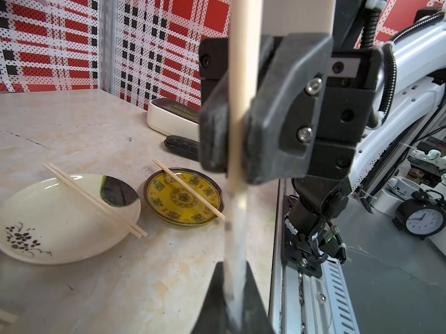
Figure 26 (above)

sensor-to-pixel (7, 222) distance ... 230 millimetres
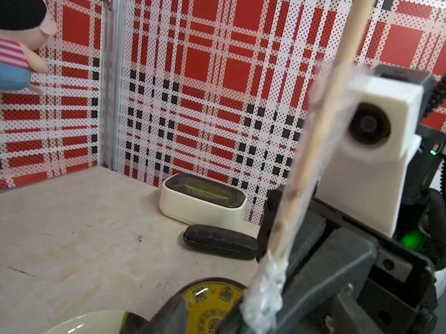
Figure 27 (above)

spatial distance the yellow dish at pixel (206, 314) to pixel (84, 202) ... 375 millimetres
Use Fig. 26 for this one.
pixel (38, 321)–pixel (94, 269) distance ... 54 millimetres
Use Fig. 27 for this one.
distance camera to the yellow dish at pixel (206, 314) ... 346 millimetres
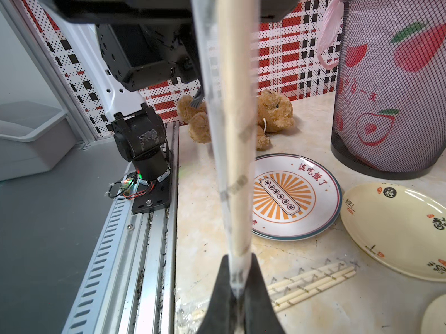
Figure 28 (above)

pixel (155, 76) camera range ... 203 millimetres
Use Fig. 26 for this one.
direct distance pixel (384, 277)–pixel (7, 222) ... 599 millimetres
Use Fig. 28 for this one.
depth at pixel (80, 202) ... 431 millimetres
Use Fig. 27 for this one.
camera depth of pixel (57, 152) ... 680 millimetres
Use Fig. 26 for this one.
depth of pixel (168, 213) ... 319 millimetres
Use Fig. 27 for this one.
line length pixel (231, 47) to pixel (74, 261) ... 540 millimetres
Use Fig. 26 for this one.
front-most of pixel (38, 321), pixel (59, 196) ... pixel (38, 321)
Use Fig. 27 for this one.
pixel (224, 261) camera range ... 462 millimetres
